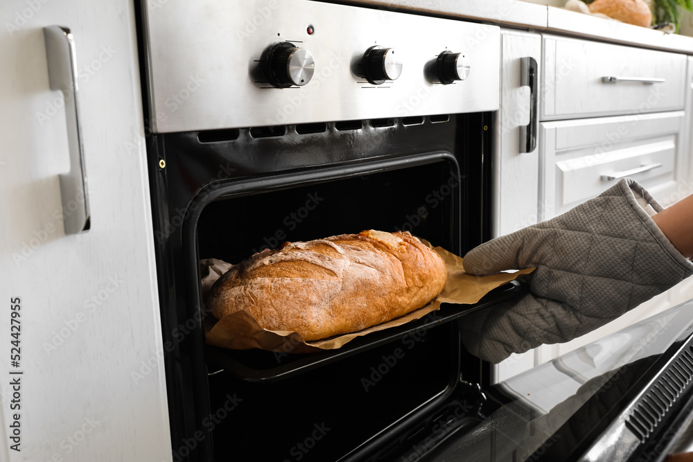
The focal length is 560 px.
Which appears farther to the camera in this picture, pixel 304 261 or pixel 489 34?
pixel 489 34

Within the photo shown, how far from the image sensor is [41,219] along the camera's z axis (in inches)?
21.8

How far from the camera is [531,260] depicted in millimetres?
974

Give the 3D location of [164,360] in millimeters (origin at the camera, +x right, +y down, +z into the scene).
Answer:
(-222, 158, 682)

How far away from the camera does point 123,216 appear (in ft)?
2.02

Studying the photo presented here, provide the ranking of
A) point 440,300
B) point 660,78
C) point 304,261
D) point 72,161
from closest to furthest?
point 72,161, point 304,261, point 440,300, point 660,78

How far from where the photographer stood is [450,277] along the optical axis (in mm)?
1009

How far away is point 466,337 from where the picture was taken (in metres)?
1.08

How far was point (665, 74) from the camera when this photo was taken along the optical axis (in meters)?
1.67

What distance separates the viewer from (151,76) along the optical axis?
0.62 metres

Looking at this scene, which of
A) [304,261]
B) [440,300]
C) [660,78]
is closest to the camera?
[304,261]

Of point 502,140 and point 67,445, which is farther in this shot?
point 502,140

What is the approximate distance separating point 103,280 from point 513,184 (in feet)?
2.72

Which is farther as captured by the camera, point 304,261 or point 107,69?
point 304,261

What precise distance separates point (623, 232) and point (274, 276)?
552mm

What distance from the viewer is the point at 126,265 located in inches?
24.6

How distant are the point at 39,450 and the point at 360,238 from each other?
0.51 metres

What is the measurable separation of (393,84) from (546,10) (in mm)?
489

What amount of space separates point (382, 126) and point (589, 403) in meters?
0.50

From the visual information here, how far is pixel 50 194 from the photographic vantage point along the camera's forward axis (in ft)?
1.82

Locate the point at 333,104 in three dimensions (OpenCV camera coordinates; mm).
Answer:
(-18, -180, 792)

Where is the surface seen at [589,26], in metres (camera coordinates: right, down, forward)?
(0.56, -0.47, 1.30)

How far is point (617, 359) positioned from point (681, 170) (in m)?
1.31
